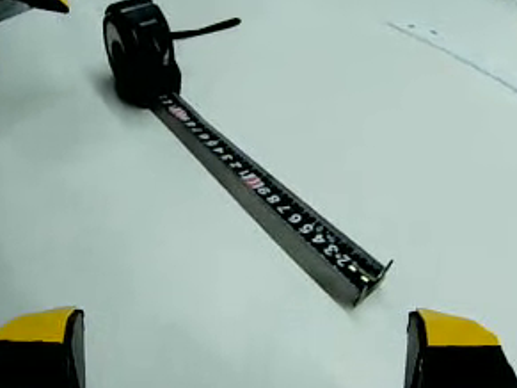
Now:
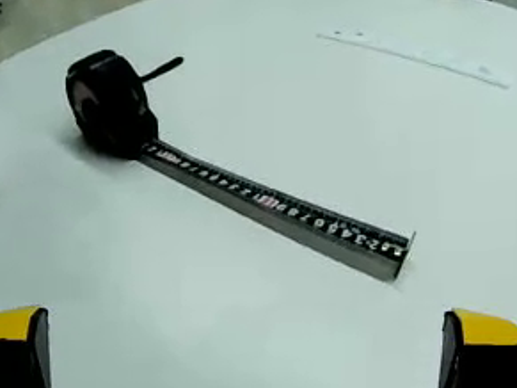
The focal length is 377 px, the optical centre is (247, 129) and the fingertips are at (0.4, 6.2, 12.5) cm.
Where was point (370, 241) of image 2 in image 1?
[340, 255]
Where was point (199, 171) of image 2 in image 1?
[201, 133]
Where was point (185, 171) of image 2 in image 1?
[189, 130]
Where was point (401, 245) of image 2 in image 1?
[373, 271]
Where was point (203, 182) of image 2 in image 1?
[201, 145]
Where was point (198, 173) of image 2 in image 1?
[199, 135]
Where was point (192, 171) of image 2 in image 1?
[195, 132]
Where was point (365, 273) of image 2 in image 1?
[325, 291]
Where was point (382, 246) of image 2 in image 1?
[351, 265]
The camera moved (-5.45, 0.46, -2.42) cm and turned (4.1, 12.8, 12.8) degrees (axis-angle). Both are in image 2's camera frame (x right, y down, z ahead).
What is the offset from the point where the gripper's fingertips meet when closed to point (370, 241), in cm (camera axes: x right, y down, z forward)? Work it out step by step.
Match in image 1: (340, 255)
Lens distortion: large, but it has little effect on this depth
With the camera's turn undone = (340, 255) rotated by (-4.1, -12.8, -12.8) degrees = (284, 266)
Parallax in x = 284 − 370 = -86 px
Pixels from centre = 284 − 247 = 37 px
Depth = (focal length × move right − pixels from centre × move ahead) / parallax = (377 × (-5.45) − 37 × (-2.42)) / (-86) = (-2054.65 − (-89.54)) / (-86) = -1965.11 / (-86) = 22.9 cm
Right of the camera ≈ 8.0 cm
Down from the camera ≈ 7.2 cm
Offset = (right, down, depth) − fingertips = (8.0, 7.2, 22.9) − (0.4, 6.2, 12.5) = (7.6, 1.0, 10.4) cm
Between the fingers? no
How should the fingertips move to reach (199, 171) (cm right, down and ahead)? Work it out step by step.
Match in image 1: (201, 133)
Lens distortion: small
With the camera's turn undone = (201, 133) rotated by (-4.1, -12.8, -12.8) degrees = (117, 181)
Parallax in x = 117 − 199 = -82 px
Pixels from centre = 117 − 247 = -130 px
Depth = (focal length × move right − pixels from centre × move ahead) / parallax = (377 × (-5.45) − (-130) × (-2.42)) / (-82) = (-2054.65 − 314.6) / (-82) = -2369.25 / (-82) = 28.9 cm
Right of the camera = (x − centre x) × depth / focal length = (199 − 247) × 28.9 / 377 = -3.7 cm
Down from the camera = (y − centre y) × depth / focal length = (171 − 129) × 28.9 / 377 = 3.2 cm
Offset = (right, down, depth) − fingertips = (-3.7, 3.2, 28.9) − (0.4, 6.2, 12.5) = (-4.1, -3.0, 16.4) cm
Between the fingers? no
